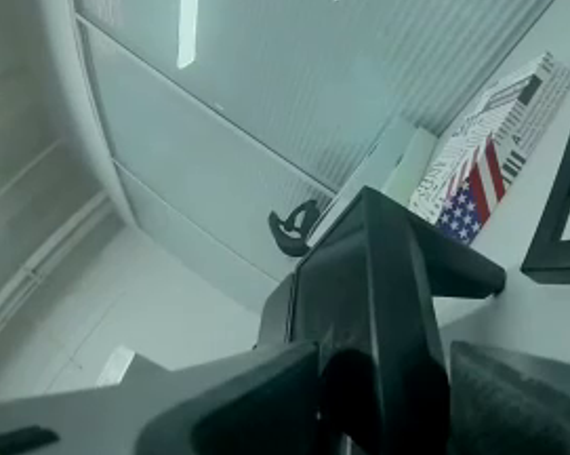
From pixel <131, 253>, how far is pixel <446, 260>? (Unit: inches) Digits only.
138.2
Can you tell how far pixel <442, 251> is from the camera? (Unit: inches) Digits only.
4.9
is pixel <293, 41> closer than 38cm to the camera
no
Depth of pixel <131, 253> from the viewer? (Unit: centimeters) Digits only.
323.9
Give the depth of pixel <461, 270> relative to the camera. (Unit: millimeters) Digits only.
127
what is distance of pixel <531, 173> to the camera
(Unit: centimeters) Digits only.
18.5
